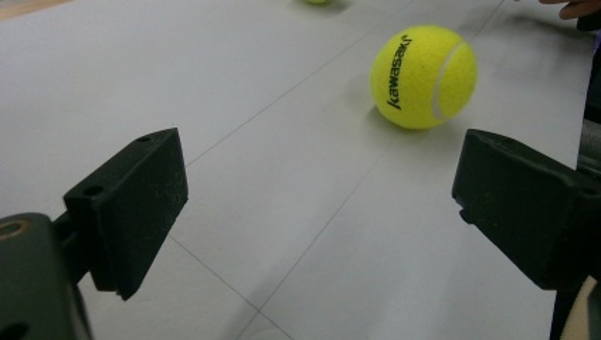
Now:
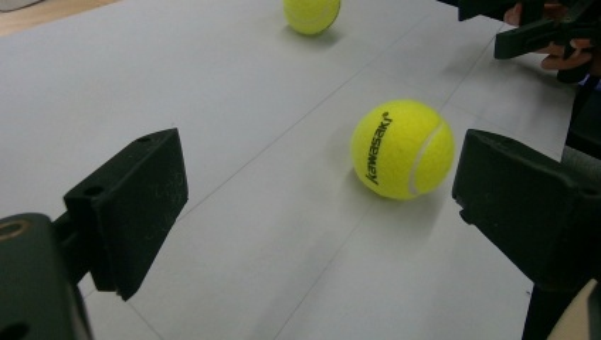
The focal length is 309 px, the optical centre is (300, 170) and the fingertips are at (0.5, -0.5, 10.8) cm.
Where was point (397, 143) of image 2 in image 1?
[419, 59]
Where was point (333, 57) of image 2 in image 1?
[344, 21]
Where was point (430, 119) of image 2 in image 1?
[450, 36]
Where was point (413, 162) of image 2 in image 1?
[436, 77]
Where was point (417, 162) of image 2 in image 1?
[440, 77]
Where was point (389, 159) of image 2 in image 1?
[411, 77]
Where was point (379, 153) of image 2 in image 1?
[400, 73]
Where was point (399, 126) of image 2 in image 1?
[419, 44]
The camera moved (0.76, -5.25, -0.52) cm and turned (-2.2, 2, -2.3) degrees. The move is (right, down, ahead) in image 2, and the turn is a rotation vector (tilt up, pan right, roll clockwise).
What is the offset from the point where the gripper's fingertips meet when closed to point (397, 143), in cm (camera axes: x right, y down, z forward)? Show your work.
In image 1: (419, 59)
Lens distortion: small
With the camera's turn undone = (419, 59) rotated by (2.2, -2, 2.3) degrees = (413, 52)
Parallax in y = 52 − 143 = -91 px
Pixels from centre = 52 − 170 = -118 px
Depth = (focal length × move down − pixels from centre × move ahead) ÷ parallax = (309 × (-5.25) − (-118) × (-0.52)) ÷ (-91) = (-1622.25 − 61.36) ÷ (-91) = -1683.61 ÷ (-91) = 18.5 cm
Right of the camera = (x − centre x) × depth ÷ focal length = (397 − 300) × 18.5 ÷ 309 = 5.8 cm
Down from the camera = (y − centre y) × depth ÷ focal length = (143 − 170) × 18.5 ÷ 309 = -1.6 cm
From the fingertips = (right, down, depth) − fingertips = (5.8, -1.6, 18.5) − (0.5, -0.5, 10.8) = (5.3, -1.1, 7.7) cm
Between the fingers? no
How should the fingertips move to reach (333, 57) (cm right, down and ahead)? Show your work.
In image 1: (344, 21)
Lens distortion: small
With the camera's turn undone = (344, 21) rotated by (2.2, -2, 2.3) degrees = (340, 9)
Parallax in y = 9 − 57 = -48 px
Pixels from centre = 9 − 170 = -161 px
Depth = (focal length × move down − pixels from centre × move ahead) ÷ parallax = (309 × (-5.25) − (-161) × (-0.52)) ÷ (-48) = (-1622.25 − 83.72) ÷ (-48) = -1705.97 ÷ (-48) = 35.5 cm
Right of the camera = (x − centre x) × depth ÷ focal length = (333 − 300) × 35.5 ÷ 309 = 3.8 cm
Down from the camera = (y − centre y) × depth ÷ focal length = (57 − 170) × 35.5 ÷ 309 = -13.0 cm
From the fingertips = (right, down, depth) − fingertips = (3.8, -13.0, 35.5) − (0.5, -0.5, 10.8) = (3.3, -12.5, 24.7) cm
Between the fingers? no
